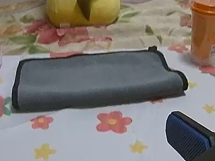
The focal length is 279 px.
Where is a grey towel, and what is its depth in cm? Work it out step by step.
Location: (98, 79)
Edge pixels: (12, 87), (180, 72)
Span in pixels = √((180 − 12)² + (87 − 72)²) = 169 px
Actual span ≈ 30.2 cm
Depth = focal length × actual span / span in pixels = 279 × 30.2 / 169 = 49.9 cm
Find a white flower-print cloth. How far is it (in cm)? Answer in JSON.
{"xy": [84, 142], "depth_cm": 37.2}
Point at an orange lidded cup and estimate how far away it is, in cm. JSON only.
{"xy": [206, 31], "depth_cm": 54.1}
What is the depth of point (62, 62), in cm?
58.5
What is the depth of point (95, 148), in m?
0.362
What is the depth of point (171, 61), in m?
0.601
